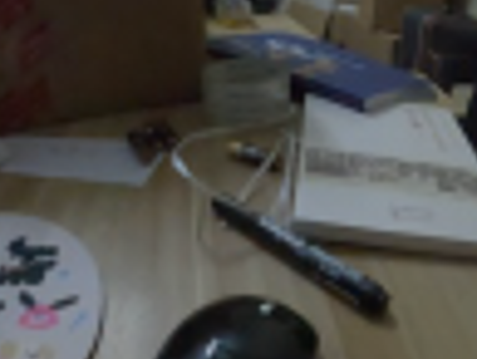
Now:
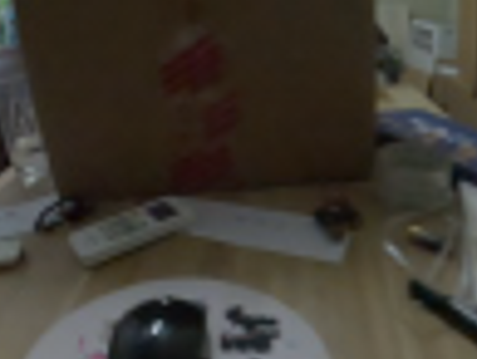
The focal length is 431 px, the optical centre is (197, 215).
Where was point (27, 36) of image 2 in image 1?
out of view
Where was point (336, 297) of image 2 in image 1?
[129, 221]
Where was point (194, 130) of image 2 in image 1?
[10, 66]
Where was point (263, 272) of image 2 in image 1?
[60, 202]
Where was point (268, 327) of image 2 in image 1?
[46, 257]
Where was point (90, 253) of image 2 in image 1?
out of view
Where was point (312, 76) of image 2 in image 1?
out of view
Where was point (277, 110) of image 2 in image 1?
[93, 36]
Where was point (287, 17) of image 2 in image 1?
out of view
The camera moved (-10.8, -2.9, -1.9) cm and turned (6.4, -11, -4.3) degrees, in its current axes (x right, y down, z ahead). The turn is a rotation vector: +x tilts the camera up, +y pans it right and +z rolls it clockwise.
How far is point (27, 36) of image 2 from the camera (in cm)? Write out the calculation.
Same point in image 1: out of view, so can't triangulate
Depth ≈ 44.7 cm
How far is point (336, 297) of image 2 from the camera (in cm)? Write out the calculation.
Same point in image 1: (129, 221)
Lens distortion: too large to triangulate
Depth ≈ 34.8 cm
